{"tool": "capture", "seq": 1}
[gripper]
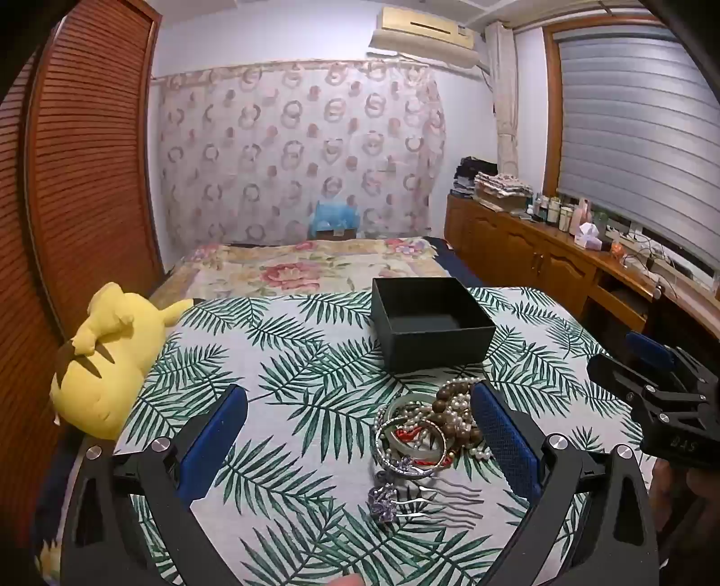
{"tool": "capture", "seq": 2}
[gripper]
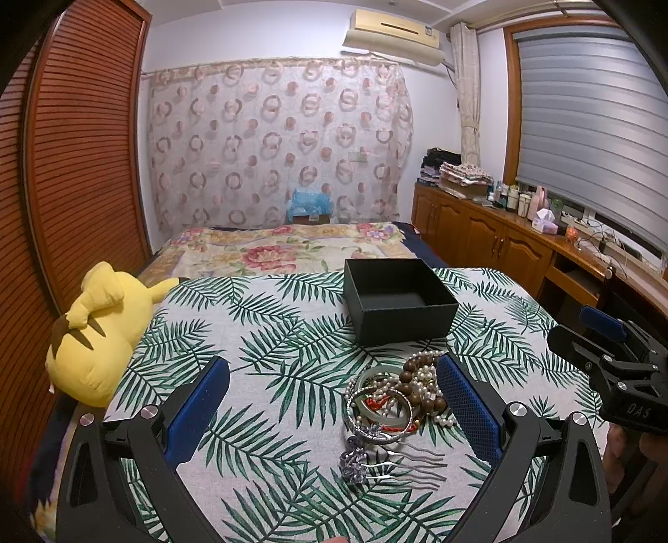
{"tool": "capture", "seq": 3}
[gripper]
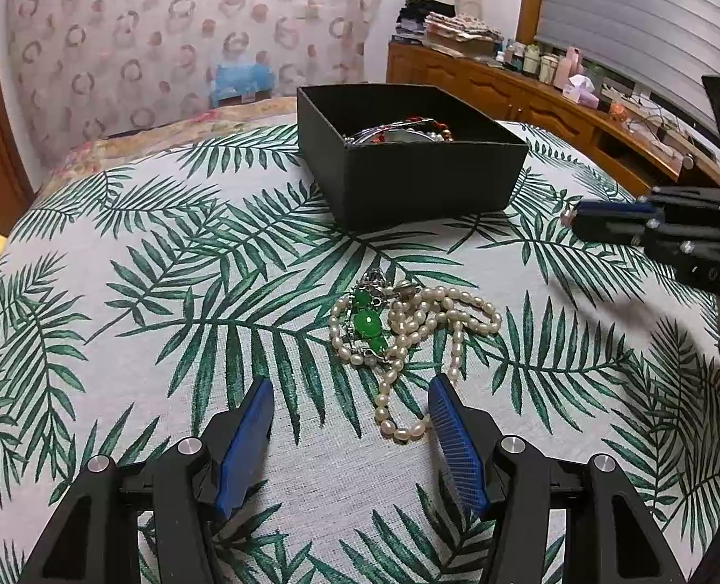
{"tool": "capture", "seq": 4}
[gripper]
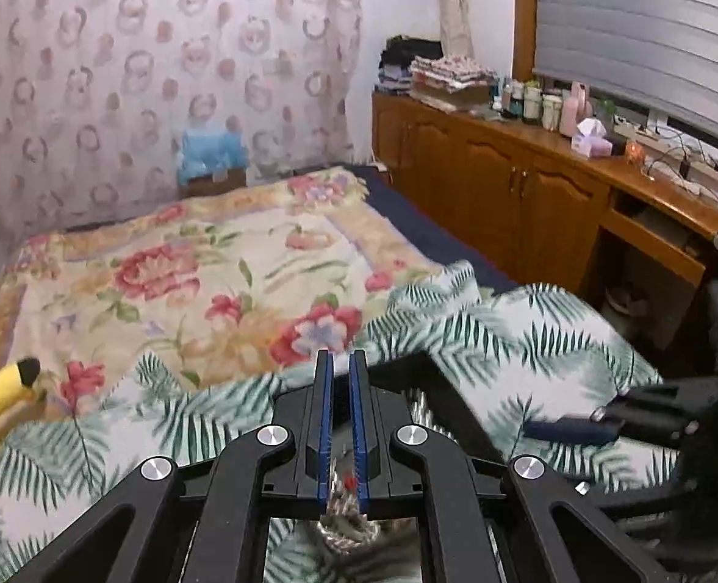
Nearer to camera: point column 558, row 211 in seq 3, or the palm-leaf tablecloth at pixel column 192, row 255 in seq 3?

Looks like the palm-leaf tablecloth at pixel column 192, row 255 in seq 3.

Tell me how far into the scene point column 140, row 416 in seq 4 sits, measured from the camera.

I'd estimate 0.28 metres.

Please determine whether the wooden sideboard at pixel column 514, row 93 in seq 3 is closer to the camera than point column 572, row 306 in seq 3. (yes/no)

No.

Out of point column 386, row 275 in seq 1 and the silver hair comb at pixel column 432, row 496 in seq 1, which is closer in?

Going with the silver hair comb at pixel column 432, row 496 in seq 1.

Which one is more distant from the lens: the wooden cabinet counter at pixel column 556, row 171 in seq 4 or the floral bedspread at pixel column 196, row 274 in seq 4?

Probably the wooden cabinet counter.

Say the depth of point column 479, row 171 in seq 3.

0.19 metres.

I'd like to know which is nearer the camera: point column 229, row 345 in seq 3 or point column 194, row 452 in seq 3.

That's point column 194, row 452 in seq 3.

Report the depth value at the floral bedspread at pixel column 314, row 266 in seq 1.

The floral bedspread at pixel column 314, row 266 in seq 1 sits about 1.27 metres away.

